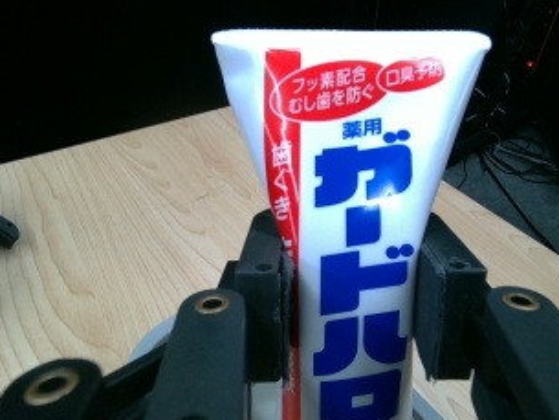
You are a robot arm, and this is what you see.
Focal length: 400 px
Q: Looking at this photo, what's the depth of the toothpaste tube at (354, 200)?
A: Close to 7.5 cm.
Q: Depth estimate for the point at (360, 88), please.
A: About 7.0 cm from the camera.
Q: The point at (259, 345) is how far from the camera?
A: 7.5 cm.
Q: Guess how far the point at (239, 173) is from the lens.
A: Roughly 42.5 cm from the viewpoint.
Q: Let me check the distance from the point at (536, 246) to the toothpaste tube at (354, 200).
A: Around 34.5 cm, point to point.
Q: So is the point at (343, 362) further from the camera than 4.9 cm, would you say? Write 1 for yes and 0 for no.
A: 1
